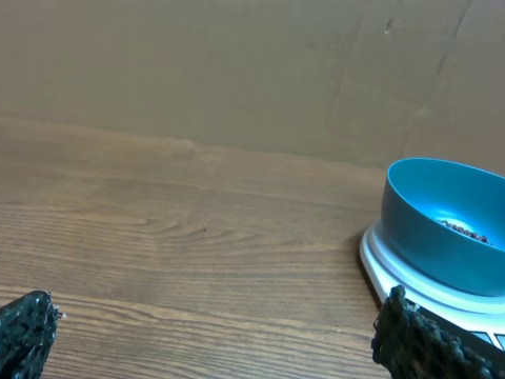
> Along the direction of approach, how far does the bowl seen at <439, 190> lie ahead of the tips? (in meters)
0.286 meters
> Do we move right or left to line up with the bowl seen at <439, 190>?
right
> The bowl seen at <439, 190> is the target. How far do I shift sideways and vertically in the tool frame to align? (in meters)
right 0.253 meters, then down 0.102 meters
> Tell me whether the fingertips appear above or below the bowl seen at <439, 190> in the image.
below
